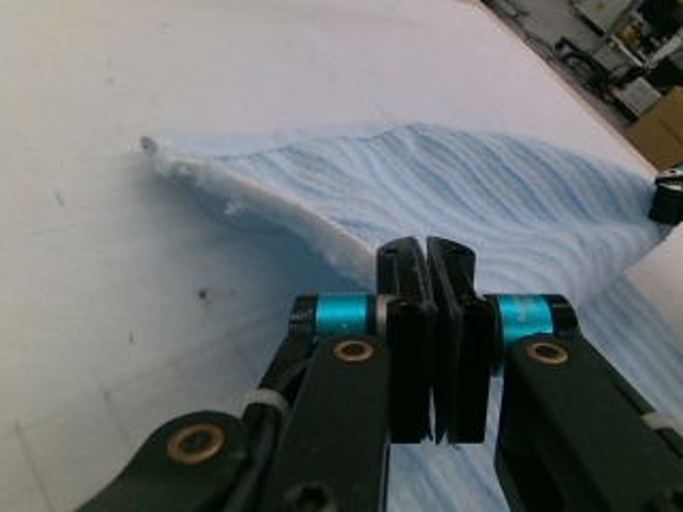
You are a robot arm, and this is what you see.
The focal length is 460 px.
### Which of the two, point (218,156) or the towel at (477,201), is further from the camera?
The towel at (477,201)

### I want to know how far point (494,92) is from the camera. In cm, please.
Approximately 39.6 centimetres

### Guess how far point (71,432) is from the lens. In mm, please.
Approximately 123 millimetres

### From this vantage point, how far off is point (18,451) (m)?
Approximately 0.117 metres

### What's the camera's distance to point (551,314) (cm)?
Approximately 8.1 centimetres

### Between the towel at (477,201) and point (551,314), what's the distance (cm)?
Approximately 17.3 centimetres

